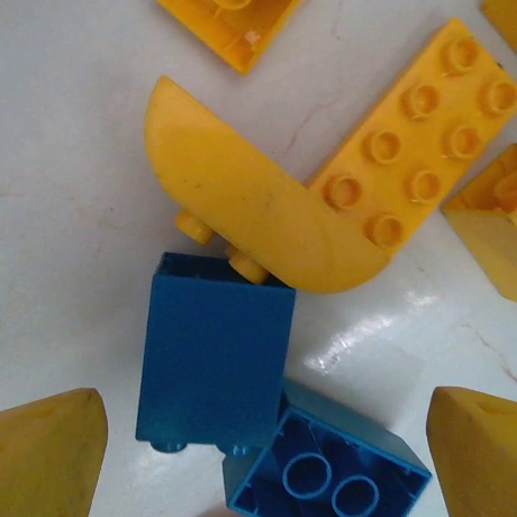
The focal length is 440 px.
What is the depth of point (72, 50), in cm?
11.3
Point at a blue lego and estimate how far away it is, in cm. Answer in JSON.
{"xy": [217, 328], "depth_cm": 9.7}
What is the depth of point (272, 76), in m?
0.121
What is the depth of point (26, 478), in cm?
6.5
